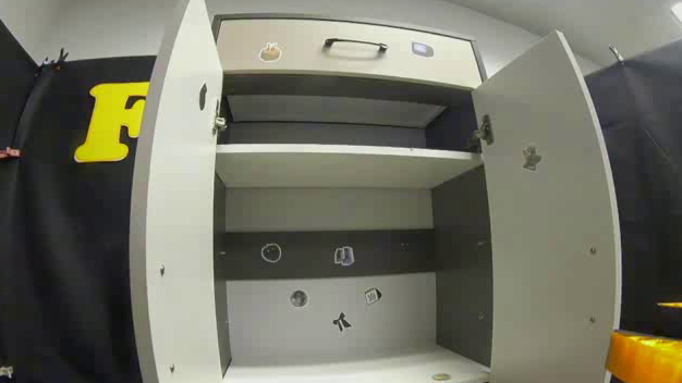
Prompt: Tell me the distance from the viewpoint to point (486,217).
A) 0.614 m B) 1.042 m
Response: A

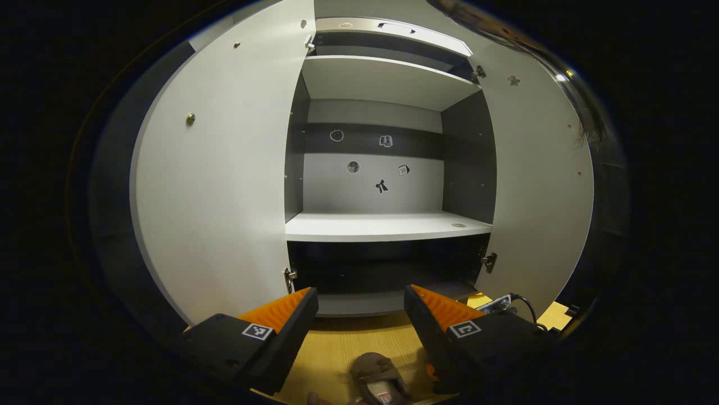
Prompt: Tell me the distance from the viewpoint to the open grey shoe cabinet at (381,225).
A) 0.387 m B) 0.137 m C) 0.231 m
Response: A

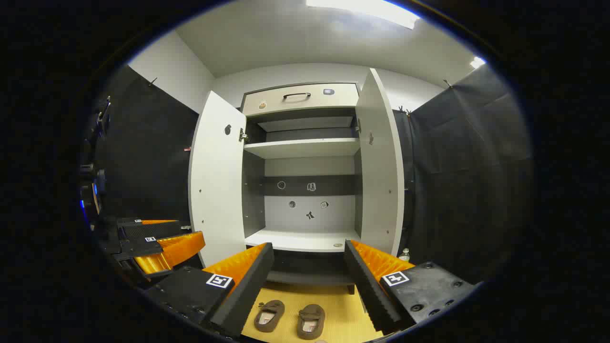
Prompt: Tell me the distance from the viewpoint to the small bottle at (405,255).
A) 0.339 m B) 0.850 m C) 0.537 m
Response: C

